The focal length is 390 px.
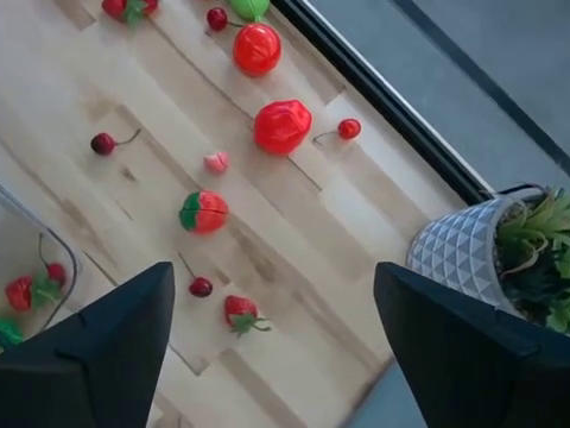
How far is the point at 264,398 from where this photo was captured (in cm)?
38.1

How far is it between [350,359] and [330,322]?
4.3 cm

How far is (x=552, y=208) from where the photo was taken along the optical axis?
31.6cm

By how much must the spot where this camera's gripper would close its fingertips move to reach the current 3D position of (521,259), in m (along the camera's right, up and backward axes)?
(0.186, -0.018, -0.213)

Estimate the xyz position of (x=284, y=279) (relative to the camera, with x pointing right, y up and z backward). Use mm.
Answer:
(-2, -70, -413)

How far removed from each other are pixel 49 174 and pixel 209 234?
17.5 centimetres

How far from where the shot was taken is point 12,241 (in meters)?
0.349

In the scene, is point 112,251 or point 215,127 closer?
point 112,251

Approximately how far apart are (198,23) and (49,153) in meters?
0.231

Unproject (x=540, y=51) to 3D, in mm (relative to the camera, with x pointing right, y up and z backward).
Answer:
(1148, 732, -1846)

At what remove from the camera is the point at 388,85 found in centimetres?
49.6

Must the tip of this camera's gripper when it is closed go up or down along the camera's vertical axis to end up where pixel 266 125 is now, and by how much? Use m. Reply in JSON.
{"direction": "up", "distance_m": 0.110}

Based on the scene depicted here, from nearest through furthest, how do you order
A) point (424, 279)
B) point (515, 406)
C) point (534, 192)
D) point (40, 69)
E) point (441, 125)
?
point (515, 406)
point (424, 279)
point (534, 192)
point (40, 69)
point (441, 125)

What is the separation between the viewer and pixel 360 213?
453mm

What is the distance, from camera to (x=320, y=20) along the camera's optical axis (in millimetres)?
483

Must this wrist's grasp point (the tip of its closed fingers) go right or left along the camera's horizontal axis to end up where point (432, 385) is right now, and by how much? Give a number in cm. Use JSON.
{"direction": "right", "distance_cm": 3.1}

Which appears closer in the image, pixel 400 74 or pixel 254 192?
pixel 254 192

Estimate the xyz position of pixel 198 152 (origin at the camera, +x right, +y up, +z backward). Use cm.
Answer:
(-9.5, 6.7, -41.9)

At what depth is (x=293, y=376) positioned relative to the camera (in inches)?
15.50

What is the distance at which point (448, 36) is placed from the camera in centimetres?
172.6

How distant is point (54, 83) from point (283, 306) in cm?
34.2

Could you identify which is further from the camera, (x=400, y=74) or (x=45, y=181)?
(x=400, y=74)

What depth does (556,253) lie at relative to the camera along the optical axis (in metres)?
0.313

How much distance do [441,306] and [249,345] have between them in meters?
0.335

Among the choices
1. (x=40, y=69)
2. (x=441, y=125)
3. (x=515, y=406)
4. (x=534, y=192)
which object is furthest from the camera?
(x=441, y=125)

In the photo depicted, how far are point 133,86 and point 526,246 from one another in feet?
1.333

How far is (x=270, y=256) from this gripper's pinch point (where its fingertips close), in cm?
30.7
